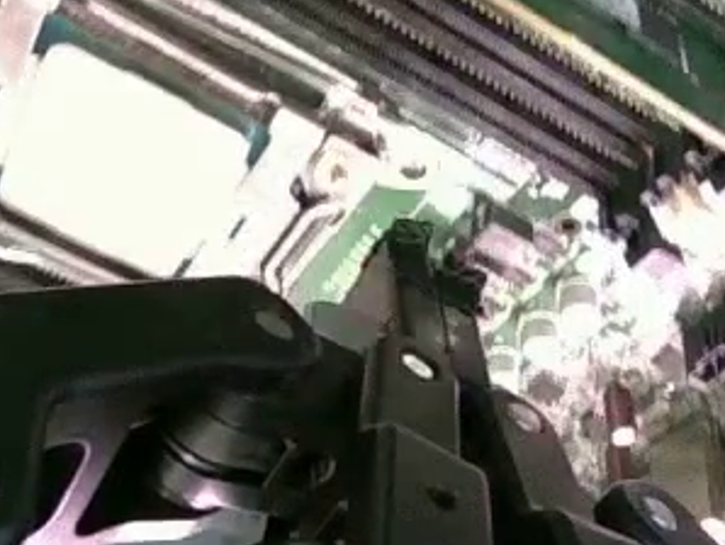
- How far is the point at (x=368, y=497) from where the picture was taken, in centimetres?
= 8.6
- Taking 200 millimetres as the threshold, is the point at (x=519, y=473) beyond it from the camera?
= No.
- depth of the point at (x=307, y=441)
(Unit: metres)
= 0.110
